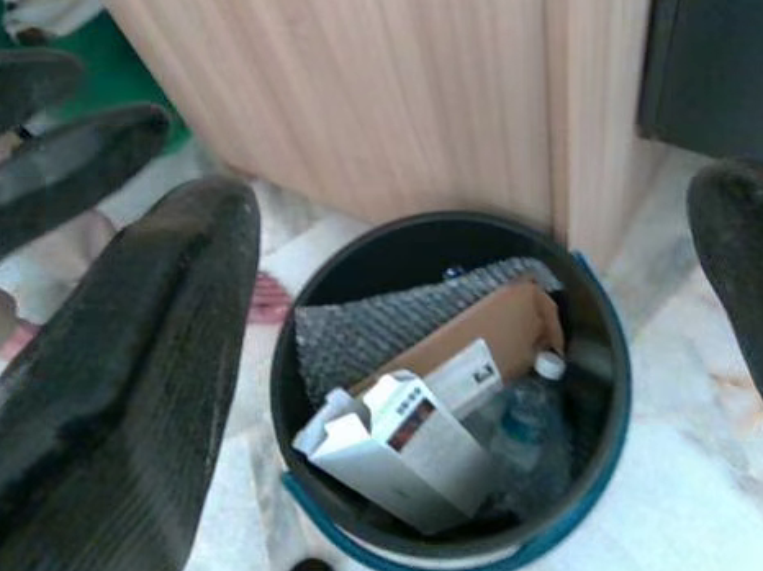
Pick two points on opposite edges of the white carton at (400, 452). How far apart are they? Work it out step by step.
Actual size ≈ 9.4 cm
Endpoints: (369, 498), (437, 400)
Size in the image = sqrt((437 - 369)^2 + (498 - 400)^2) = 119 px
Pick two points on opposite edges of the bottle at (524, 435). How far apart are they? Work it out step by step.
Actual size ≈ 7.1 cm
Endpoints: (492, 437), (568, 433)
Size in the image = sqrt((568 - 492)^2 + (437 - 433)^2) = 76 px
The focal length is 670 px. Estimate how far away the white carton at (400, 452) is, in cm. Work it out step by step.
Distance = focal length * actual size / size in the image = 670 * 9.4 / 119 = 52.9 cm
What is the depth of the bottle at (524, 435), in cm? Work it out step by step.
Distance = focal length * actual size / size in the image = 670 * 7.1 / 76 = 62.6 cm
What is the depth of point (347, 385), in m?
0.578
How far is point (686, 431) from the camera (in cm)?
71.8
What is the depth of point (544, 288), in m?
0.591
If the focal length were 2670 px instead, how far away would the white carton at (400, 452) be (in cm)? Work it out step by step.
Distance = focal length * actual size / size in the image = 2670 * 9.4 / 119 = 210.9 cm
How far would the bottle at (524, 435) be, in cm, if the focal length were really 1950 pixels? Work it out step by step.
Distance = focal length * actual size / size in the image = 1950 * 7.1 / 76 = 182.2 cm
